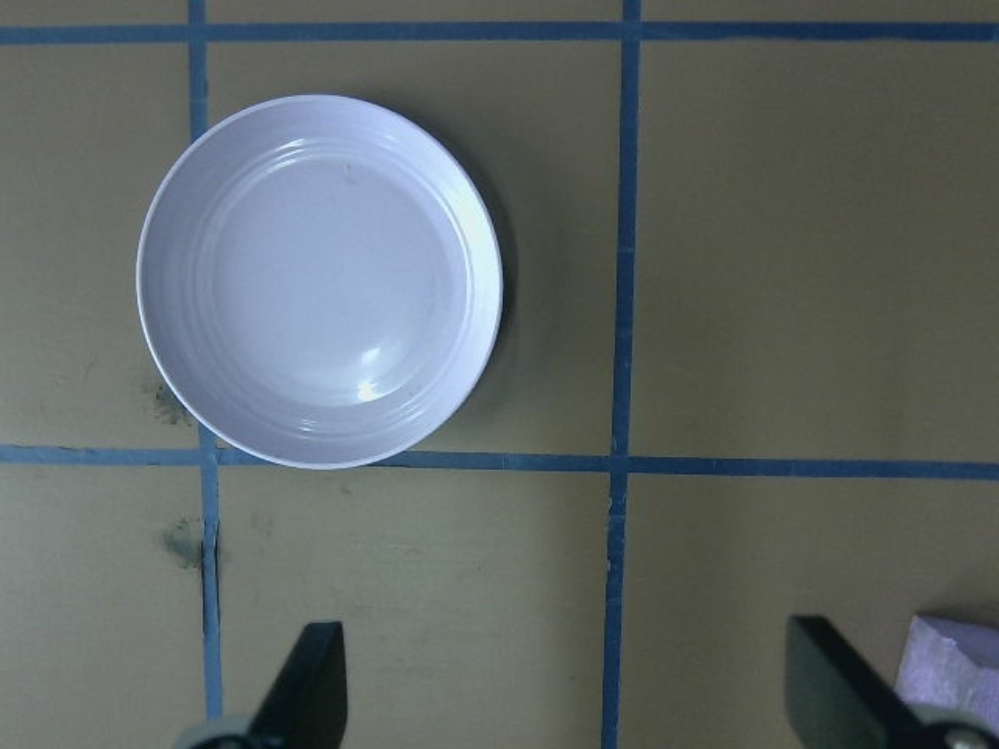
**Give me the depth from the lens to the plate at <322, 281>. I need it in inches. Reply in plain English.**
The plate at <322, 281> is at a depth of 16.1 inches.

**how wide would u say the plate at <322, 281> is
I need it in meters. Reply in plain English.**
The span of the plate at <322, 281> from edge to edge is 0.198 meters.

